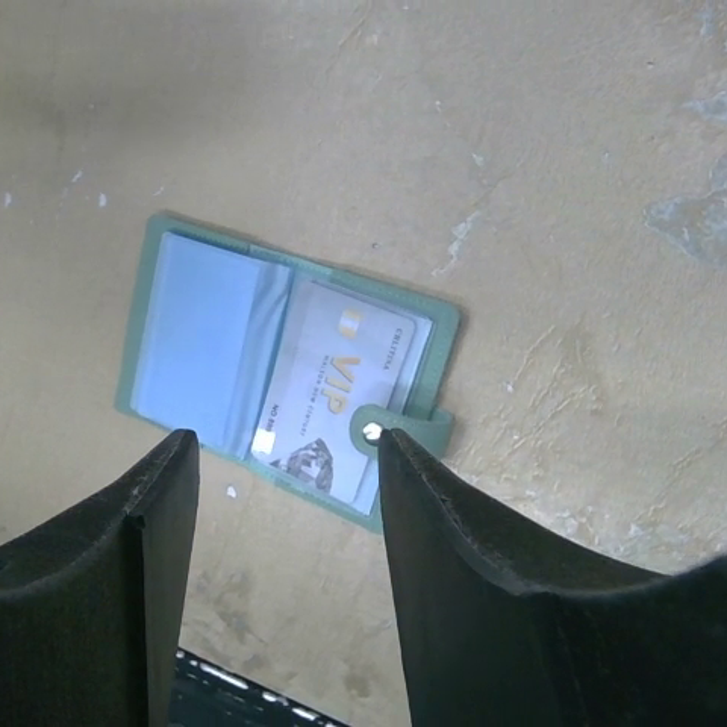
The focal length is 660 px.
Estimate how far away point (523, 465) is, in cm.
26.1
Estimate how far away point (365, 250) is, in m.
0.280
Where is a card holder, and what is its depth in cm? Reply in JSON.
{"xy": [221, 333], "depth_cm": 30.5}
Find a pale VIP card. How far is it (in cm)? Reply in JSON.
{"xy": [346, 340], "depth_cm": 28.4}
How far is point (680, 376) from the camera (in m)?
0.232
